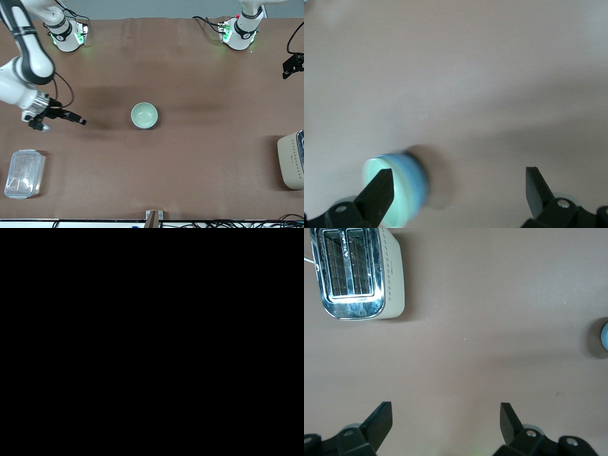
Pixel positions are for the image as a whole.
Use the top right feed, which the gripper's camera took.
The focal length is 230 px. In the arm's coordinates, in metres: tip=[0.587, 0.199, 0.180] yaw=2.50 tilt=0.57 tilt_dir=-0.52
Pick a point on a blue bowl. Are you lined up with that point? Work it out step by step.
Blue bowl: pixel (410, 185)
Going straight down, the gripper lands at: (534, 111)
Gap right in the picture: about -0.202 m
Gap up in the picture: about -0.151 m
Picture right, in the arm's axes = (cos(yaw), sin(yaw)) = (cos(2.50), sin(2.50)) = (-0.801, 0.598)
Picture up, in the arm's axes = (-sin(yaw), cos(yaw)) = (-0.598, -0.801)
Move = gap right * picture right + gap up * picture up = -0.202 * (-0.801, 0.598) + (-0.151) * (-0.598, -0.801) = (0.252, 0.000) m
Goal = tip + move = (0.587, 0.199) + (0.252, 0.000) = (0.839, 0.199) m
Distance to move = sqrt(0.252^2 + 0.000^2) = 0.252 m
Lined up (within 0.02 m)? 0.252 >= 0.02, so no
